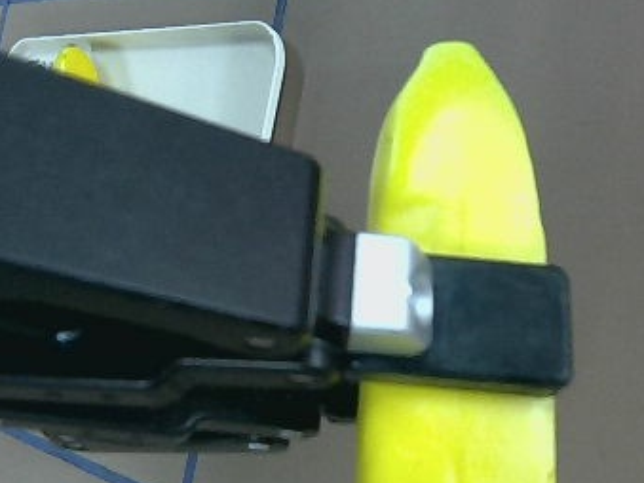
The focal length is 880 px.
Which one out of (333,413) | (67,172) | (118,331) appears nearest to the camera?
(67,172)

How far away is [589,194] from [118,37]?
0.450m

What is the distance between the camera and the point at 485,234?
13.8 centimetres

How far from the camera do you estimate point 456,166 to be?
0.141m

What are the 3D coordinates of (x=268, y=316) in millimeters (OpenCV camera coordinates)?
(-7, 10, 112)

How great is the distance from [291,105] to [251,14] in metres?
0.092

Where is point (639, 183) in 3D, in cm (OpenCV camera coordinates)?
(16.1, -2.9, 43.8)

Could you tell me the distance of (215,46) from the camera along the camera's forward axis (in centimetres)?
67.3

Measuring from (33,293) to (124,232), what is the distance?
0.013m

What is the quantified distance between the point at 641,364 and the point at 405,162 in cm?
32.2

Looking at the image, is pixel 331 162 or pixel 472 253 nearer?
pixel 472 253

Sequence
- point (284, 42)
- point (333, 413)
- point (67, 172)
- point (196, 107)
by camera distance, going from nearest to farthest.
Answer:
point (67, 172), point (333, 413), point (284, 42), point (196, 107)

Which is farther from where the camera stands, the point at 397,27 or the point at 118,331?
the point at 397,27

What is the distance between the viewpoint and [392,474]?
0.131 m

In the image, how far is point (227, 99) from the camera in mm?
653

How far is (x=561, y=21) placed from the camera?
1.584 ft

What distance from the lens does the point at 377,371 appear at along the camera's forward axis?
12.8cm

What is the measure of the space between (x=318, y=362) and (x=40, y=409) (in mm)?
56

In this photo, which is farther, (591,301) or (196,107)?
(196,107)

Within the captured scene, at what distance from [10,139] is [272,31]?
21.01 inches

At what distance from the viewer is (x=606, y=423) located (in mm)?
429

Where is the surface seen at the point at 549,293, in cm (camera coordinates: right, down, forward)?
(3.4, 0.8, 13.0)

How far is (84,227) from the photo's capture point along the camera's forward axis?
0.105 meters
